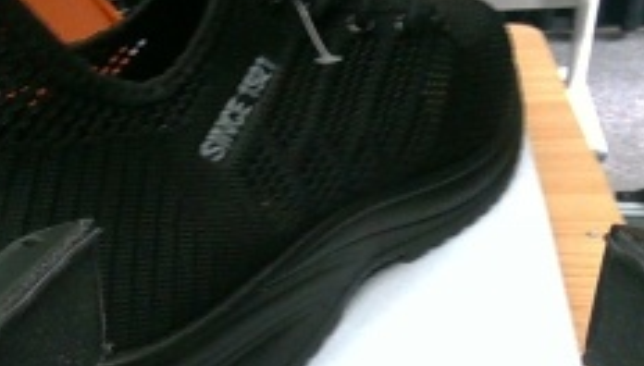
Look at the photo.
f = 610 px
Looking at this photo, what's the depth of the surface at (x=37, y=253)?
~8.1 centimetres

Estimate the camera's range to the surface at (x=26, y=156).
~13.7 centimetres

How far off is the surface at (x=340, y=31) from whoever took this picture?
~20.8 centimetres

